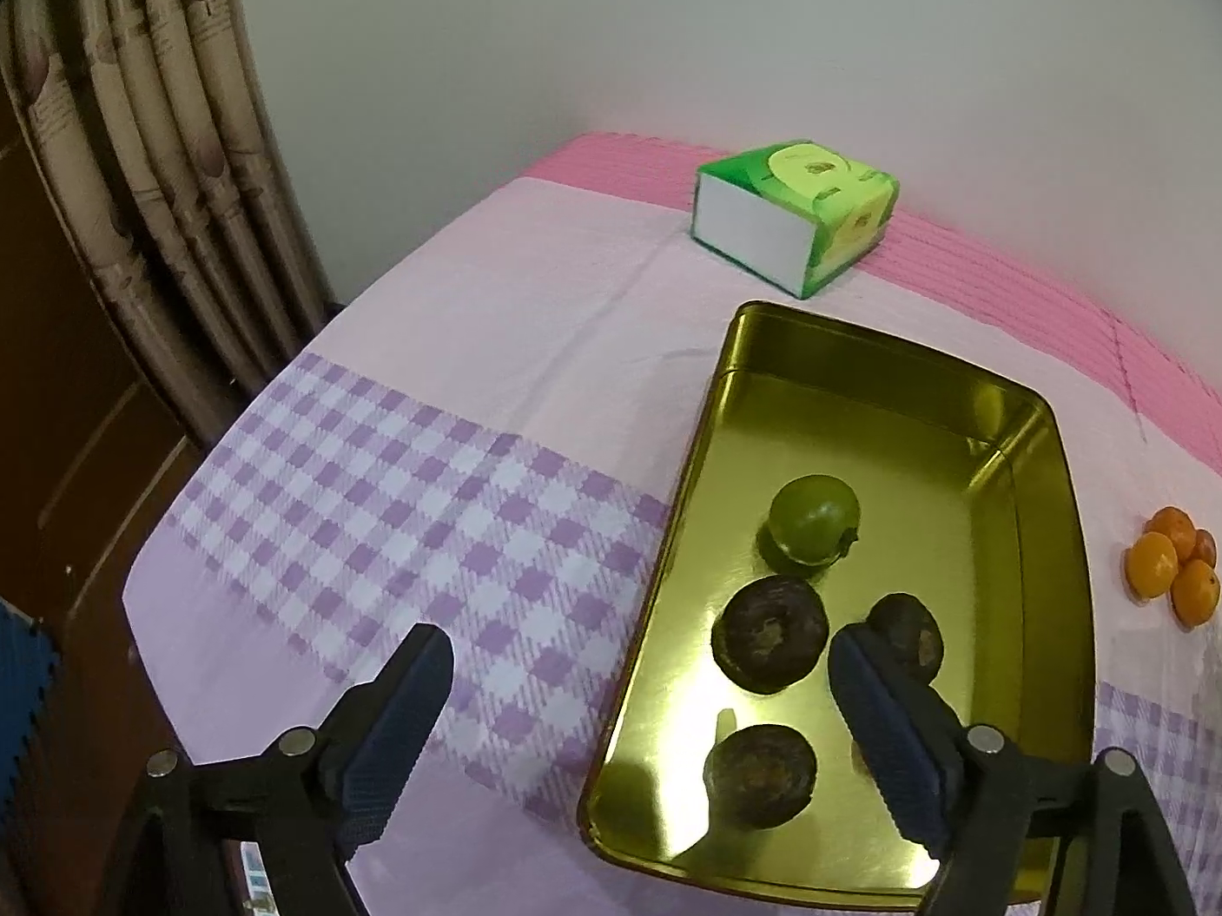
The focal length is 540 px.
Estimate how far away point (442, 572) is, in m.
0.209
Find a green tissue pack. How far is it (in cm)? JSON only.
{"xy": [796, 213], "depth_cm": 27.7}
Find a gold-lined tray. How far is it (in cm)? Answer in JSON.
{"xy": [950, 456], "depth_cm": 25.0}
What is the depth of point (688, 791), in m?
0.166
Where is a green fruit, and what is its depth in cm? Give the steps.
Position in the image: (815, 515)
Edges: (813, 475), (813, 566)
Span in the image = 566 - 475 = 91 px
Physical span: about 3.5 cm
Distance from the camera = focal length * physical span / span in the image = 540 * 3.5 / 91 = 20.8 cm
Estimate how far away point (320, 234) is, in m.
0.804
